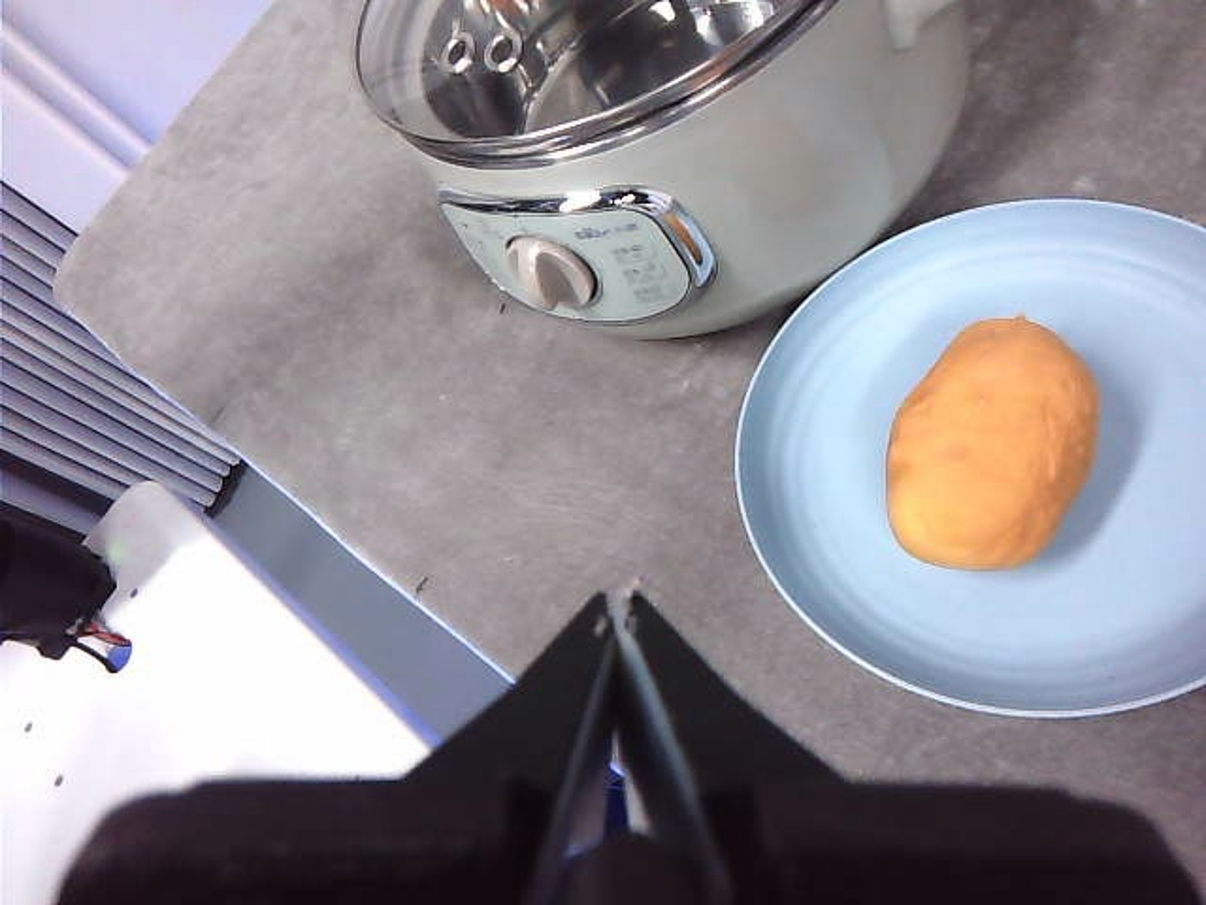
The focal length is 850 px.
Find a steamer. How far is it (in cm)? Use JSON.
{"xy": [754, 189], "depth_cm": 31.4}
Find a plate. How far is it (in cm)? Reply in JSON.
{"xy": [830, 474], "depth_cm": 34.4}
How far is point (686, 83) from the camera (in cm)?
28.3
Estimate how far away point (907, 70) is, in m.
0.32
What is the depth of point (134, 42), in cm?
126.6
